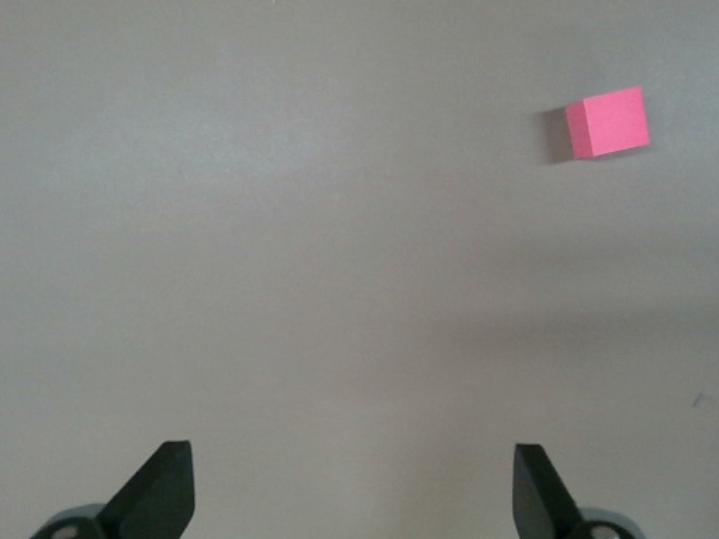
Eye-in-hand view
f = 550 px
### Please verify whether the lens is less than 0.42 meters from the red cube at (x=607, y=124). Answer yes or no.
No.

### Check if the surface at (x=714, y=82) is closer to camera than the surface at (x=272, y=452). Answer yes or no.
Yes.

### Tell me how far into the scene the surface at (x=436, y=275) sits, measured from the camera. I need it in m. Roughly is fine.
0.64

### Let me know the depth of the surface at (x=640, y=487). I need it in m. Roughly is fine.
0.66

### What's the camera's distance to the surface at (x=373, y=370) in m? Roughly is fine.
0.66

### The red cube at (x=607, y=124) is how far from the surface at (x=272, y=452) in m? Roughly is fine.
0.54

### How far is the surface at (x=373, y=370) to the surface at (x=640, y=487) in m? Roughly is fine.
0.37

